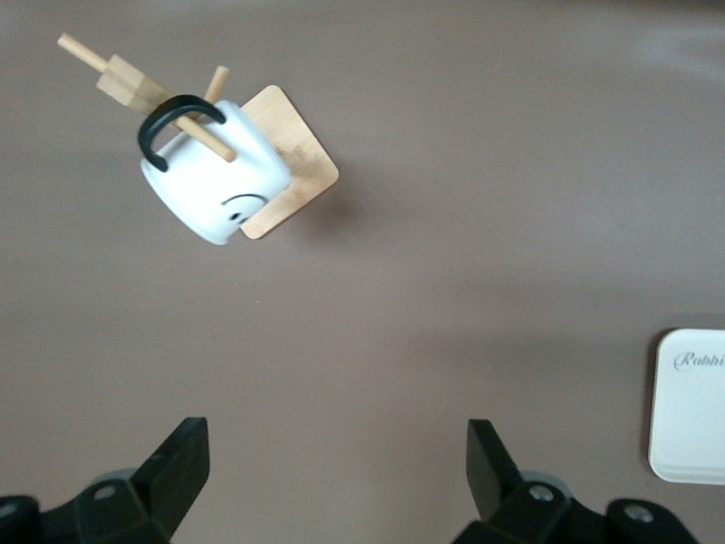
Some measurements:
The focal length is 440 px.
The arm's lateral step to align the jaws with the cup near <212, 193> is 4.2 inches left.
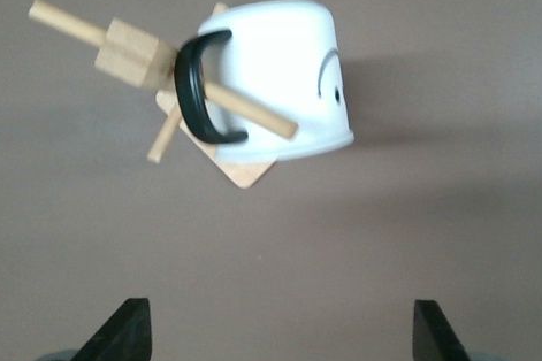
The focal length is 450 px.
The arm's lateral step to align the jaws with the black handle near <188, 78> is 2.1 inches left.
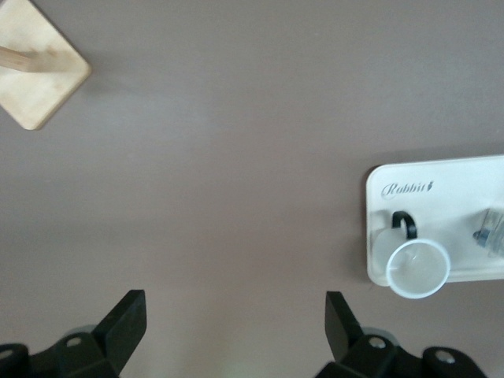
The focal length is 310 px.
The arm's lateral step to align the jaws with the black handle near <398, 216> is 9.8 inches right.
